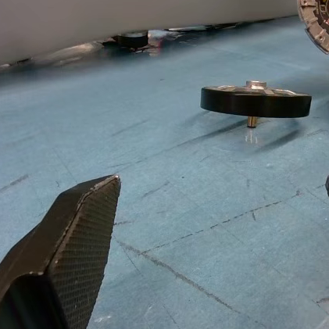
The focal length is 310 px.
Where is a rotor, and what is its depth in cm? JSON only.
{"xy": [256, 100], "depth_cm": 20.5}
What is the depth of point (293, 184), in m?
0.18
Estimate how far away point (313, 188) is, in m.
0.18
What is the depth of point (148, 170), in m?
0.20
